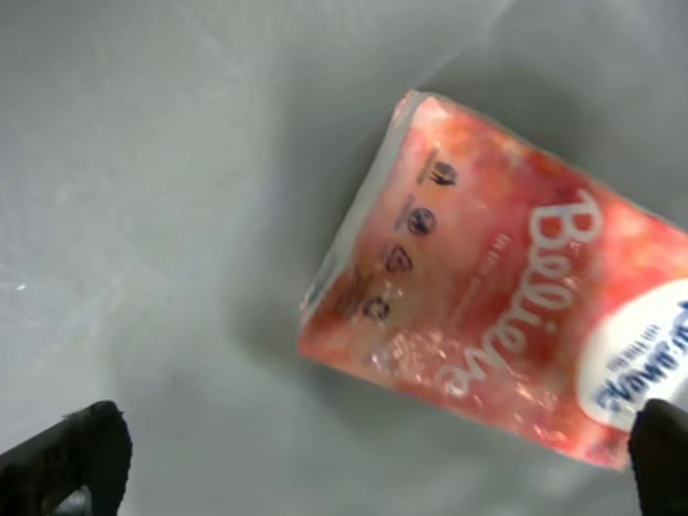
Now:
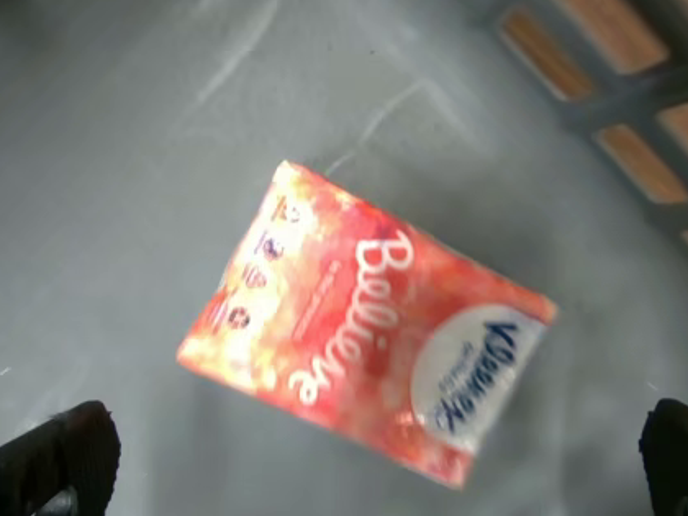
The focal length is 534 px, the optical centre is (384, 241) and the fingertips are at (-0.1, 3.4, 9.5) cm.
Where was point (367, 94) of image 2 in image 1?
out of view
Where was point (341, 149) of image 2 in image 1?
[458, 35]
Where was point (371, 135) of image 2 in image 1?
[501, 16]
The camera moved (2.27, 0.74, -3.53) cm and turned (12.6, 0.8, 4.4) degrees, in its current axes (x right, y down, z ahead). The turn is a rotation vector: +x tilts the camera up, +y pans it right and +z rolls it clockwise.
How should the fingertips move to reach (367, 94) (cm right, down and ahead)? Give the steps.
Match in image 1: out of view, so can't triangulate
Depth ≈ 14.6 cm
Right of the camera = (x - centre x) · depth / focal length = (367 - 384) · 14.6 / 534 = -0.5 cm
Down from the camera = (y - centre y) · depth / focal length = (94 - 241) · 14.6 / 534 = -4.0 cm
Offset = (right, down, depth) - fingertips = (-0.5, -4.0, 14.6) - (-0.1, 3.4, 9.5) = (-0.4, -7.4, 5.1) cm
Is that point where the fingertips would close? no
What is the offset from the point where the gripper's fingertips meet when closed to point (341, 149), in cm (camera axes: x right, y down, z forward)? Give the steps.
Match in image 1: (458, 35)
Lens distortion: small
With the camera's turn undone = (458, 35) rotated by (-12.6, -0.8, -4.4) degrees = (436, 157)
Shift in x = 436 - 341 = 95 px
Pixels from centre = 436 - 384 = 52 px
Depth = (focal length · move right - pixels from centre · move ahead) / shift = (534 · 2.27 - 52 · (-3.53)) / 95 = (1212.18 - (-183.56)) / 95 = 1395.74 / 95 = 14.7 cm
Right of the camera = (x - centre x) · depth / focal length = (341 - 384) · 14.7 / 534 = -1.2 cm
Down from the camera = (y - centre y) · depth / focal length = (149 - 241) · 14.7 / 534 = -2.5 cm
Offset = (right, down, depth) - fingertips = (-1.2, -2.5, 14.7) - (-0.1, 3.4, 9.5) = (-1.1, -5.9, 5.2) cm
Is that point where the fingertips would close? no
